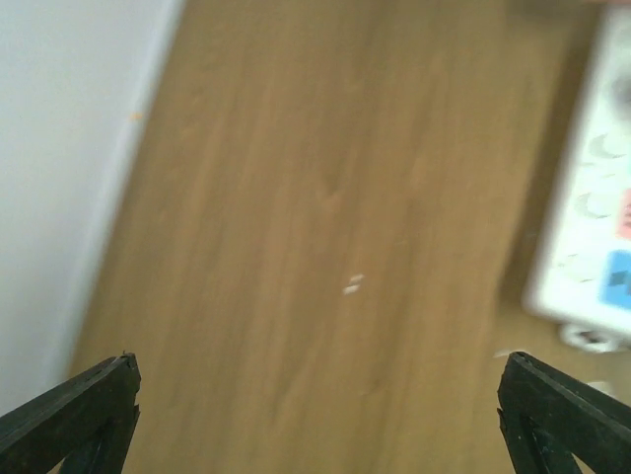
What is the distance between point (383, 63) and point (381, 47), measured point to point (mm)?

18 mm

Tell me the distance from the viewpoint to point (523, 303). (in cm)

26.7 cm

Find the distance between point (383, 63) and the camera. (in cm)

34.9 cm

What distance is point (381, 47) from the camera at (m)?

0.354 m

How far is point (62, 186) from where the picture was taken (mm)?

348 mm

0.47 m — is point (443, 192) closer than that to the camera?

yes

